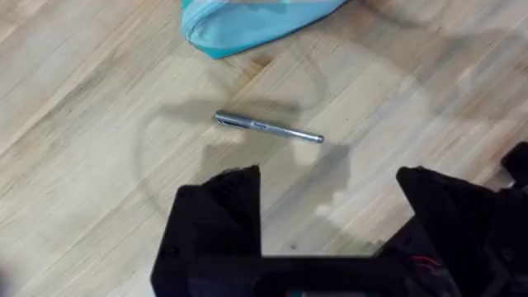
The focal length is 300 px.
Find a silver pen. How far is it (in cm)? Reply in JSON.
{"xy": [232, 120], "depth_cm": 37.5}
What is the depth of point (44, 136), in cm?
36.4
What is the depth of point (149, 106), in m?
0.373
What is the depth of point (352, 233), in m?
0.410
